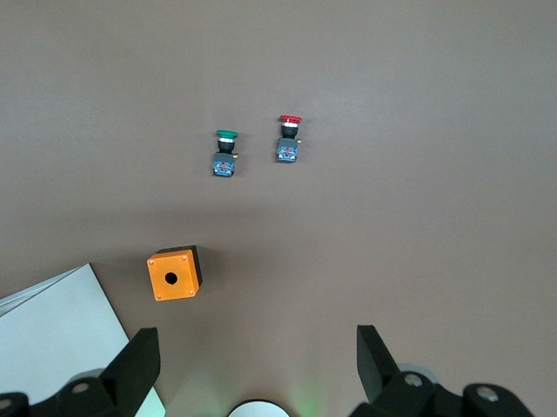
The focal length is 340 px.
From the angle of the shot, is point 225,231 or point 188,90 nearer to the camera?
point 188,90

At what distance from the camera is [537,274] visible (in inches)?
25.84

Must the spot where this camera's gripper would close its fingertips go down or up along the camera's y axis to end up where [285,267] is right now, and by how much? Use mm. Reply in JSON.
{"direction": "down", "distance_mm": 51}

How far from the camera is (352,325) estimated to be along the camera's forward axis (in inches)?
26.64

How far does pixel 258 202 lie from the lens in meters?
0.630

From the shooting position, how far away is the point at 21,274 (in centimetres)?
65.3

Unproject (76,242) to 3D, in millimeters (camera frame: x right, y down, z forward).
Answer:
(-393, 64, 643)

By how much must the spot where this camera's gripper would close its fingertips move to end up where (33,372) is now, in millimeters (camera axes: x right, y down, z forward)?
(-315, 155, 277)

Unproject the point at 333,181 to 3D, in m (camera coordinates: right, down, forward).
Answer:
(0.098, -0.053, 0.622)

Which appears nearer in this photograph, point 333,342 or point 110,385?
point 110,385

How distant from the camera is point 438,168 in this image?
24.31 inches

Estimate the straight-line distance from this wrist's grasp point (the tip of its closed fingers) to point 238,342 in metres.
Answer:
0.567

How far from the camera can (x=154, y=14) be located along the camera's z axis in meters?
0.568

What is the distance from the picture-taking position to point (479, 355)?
2.263 ft

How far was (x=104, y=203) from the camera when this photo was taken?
629 millimetres

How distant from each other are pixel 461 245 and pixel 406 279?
0.407 feet

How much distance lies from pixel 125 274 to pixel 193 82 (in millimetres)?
386

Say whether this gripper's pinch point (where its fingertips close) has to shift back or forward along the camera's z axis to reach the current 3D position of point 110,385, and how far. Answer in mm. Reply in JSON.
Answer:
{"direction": "back", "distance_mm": 51}

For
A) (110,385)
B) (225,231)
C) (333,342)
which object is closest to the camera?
(110,385)

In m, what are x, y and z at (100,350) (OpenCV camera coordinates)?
(-0.316, 0.247, 0.585)

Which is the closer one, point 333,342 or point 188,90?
point 188,90

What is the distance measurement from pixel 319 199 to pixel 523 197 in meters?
0.384

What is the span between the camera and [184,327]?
0.677 m

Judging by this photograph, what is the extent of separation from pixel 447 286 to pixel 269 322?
1.185 feet

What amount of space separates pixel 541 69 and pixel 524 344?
534mm

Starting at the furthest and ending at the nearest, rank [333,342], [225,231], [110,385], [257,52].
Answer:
[333,342] → [225,231] → [257,52] → [110,385]

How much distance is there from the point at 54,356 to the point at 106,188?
289 mm
